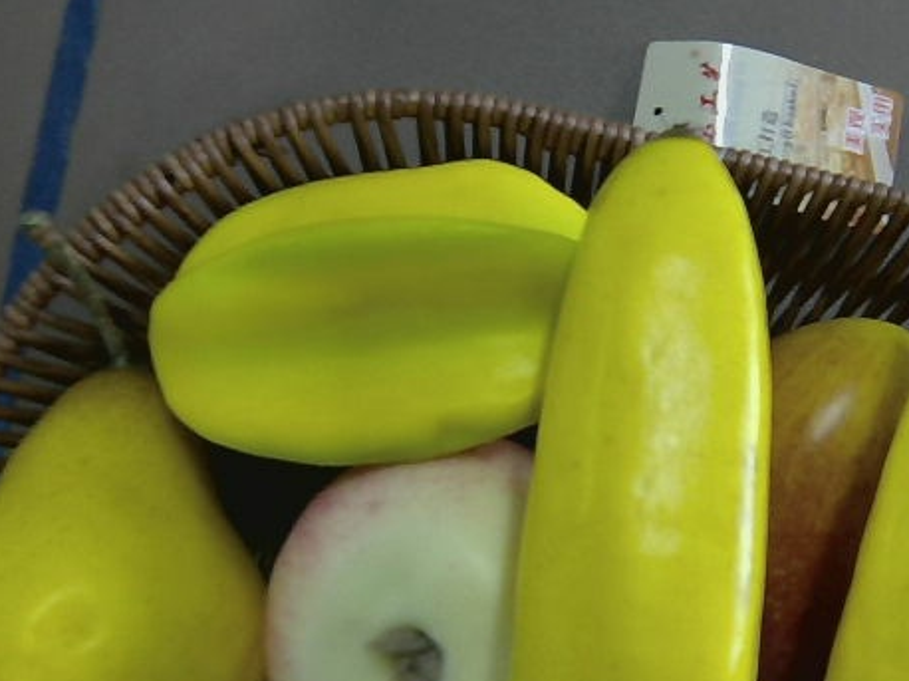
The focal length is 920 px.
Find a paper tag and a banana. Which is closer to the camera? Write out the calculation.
Paper tag: at (747, 98), depth ≈ 24.3 cm
Banana: at (644, 525), depth ≈ 13.0 cm
Compare the depths: 13.0 < 24.3
Closer: banana
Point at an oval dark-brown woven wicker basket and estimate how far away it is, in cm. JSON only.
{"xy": [852, 247], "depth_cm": 21.2}
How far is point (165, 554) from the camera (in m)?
0.176
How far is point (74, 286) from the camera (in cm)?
20.8
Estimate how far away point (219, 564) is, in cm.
18.2
